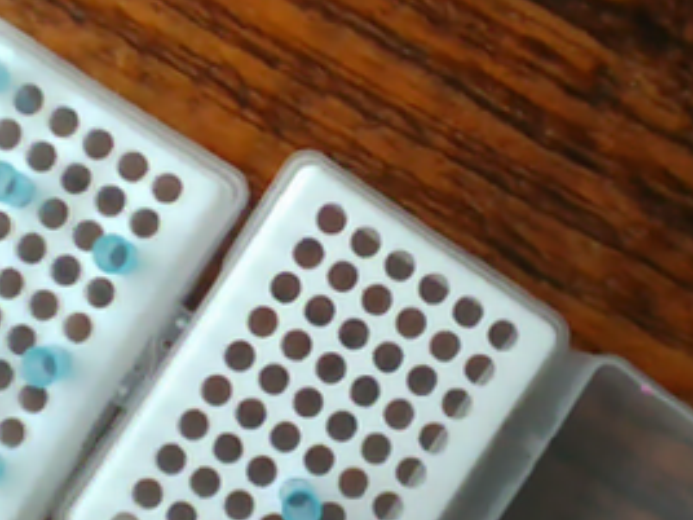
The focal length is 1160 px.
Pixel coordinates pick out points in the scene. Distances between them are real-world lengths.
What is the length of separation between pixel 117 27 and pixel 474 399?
0.153m

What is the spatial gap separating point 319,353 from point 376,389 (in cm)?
1.7

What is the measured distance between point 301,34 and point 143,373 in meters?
0.118

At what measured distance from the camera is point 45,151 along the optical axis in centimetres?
28.9

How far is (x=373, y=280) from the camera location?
293 millimetres

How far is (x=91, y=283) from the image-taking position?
0.289 metres

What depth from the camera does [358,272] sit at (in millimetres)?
294

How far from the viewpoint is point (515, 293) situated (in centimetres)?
29.7

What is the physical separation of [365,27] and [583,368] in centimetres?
12.0

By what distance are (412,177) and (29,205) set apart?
11.8cm

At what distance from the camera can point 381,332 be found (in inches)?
11.55

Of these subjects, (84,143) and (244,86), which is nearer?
(84,143)

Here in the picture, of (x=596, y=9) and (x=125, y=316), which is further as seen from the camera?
(x=596, y=9)

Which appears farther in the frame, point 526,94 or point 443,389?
point 526,94

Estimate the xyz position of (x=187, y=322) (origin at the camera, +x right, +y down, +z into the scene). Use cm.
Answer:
(-4.1, 1.6, 29.8)

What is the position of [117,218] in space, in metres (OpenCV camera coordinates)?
(-0.057, -0.010, 0.288)

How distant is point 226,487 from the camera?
291 mm

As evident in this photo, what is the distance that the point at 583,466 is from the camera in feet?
1.152

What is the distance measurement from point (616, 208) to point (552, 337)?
7.4 cm

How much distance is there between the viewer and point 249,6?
34.9 cm

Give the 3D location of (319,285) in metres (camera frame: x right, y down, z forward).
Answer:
(-0.007, 0.006, 0.292)
